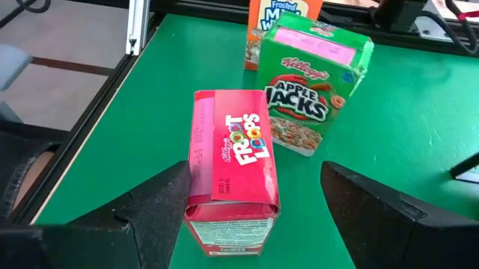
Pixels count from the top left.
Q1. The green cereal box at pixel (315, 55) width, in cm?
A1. 6.9 cm

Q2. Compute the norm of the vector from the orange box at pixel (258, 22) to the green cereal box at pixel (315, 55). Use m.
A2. 0.128 m

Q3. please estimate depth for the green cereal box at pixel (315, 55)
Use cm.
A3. 16.1 cm

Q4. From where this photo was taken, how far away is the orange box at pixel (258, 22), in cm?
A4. 26.5 cm

